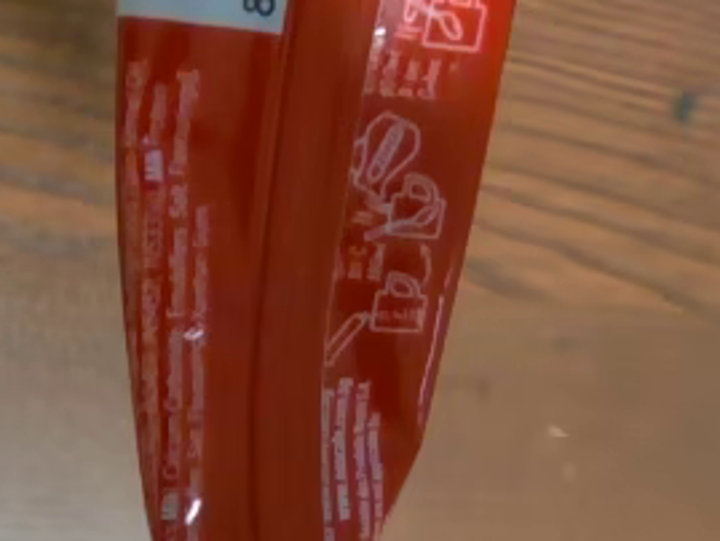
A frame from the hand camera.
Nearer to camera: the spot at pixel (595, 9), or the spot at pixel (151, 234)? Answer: the spot at pixel (151, 234)
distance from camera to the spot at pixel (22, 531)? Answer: about 0.275 metres
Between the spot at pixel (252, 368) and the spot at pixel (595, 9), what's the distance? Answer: about 0.327 metres
